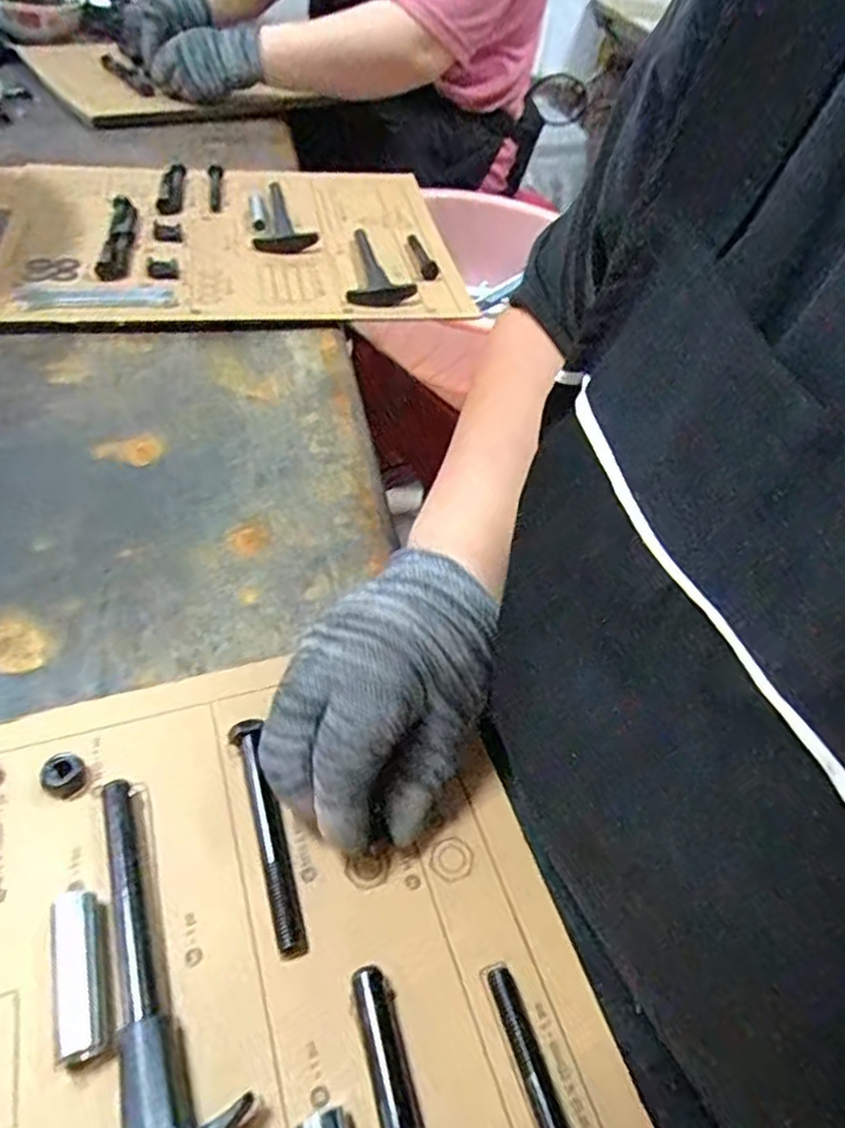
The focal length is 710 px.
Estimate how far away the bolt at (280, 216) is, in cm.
66.1
